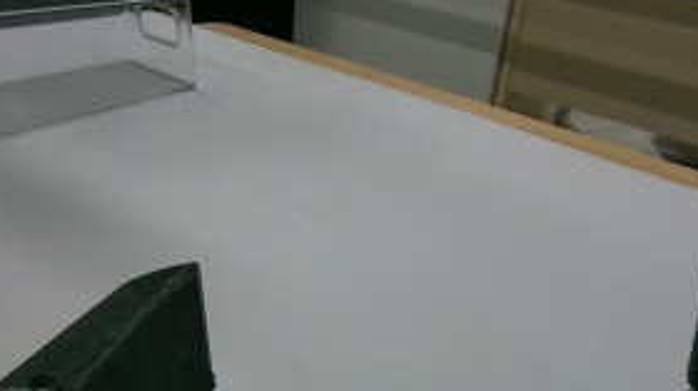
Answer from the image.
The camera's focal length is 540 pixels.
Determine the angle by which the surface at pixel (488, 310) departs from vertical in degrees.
90°
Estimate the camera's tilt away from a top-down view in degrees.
61°
